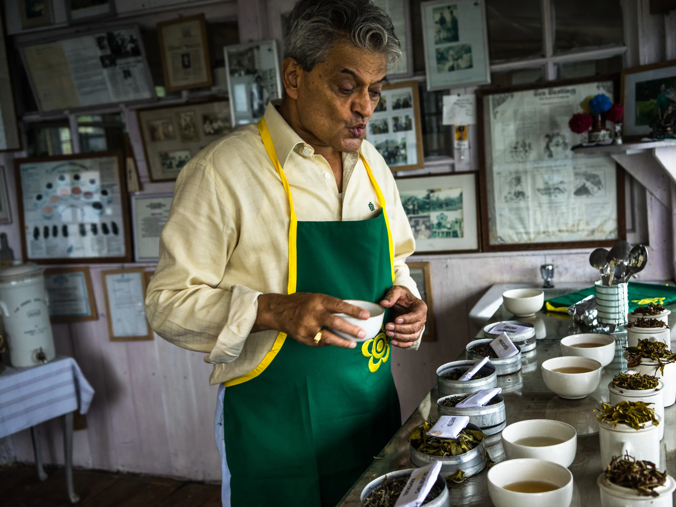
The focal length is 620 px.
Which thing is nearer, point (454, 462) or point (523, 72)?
point (454, 462)

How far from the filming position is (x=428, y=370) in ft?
9.92

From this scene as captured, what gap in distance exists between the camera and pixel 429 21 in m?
2.74

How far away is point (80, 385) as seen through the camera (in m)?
3.27

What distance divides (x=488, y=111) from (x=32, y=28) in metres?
2.40

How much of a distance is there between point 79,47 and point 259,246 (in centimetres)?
234

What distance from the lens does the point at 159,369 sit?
343 centimetres

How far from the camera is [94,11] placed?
3172 mm

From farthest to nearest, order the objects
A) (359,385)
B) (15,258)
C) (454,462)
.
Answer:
(15,258) > (359,385) > (454,462)

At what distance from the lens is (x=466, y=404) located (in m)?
1.23

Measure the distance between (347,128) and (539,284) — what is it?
1.56m

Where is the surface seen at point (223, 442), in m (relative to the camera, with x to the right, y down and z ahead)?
(-0.30, 0.51, 1.66)

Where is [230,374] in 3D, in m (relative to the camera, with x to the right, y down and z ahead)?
(-0.27, 0.31, 1.57)

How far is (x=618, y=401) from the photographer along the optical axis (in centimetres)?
117

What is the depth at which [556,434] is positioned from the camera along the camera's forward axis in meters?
1.09

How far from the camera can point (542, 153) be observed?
267 cm

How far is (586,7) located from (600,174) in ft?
2.24

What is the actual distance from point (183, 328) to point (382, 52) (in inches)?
31.5

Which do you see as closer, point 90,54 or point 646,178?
point 646,178

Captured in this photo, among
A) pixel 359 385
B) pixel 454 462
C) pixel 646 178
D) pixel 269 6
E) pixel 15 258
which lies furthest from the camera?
pixel 15 258

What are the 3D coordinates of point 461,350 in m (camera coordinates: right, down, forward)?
(0.58, 0.46, 2.94)

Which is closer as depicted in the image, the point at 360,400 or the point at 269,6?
the point at 360,400

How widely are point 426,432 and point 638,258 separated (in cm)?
124
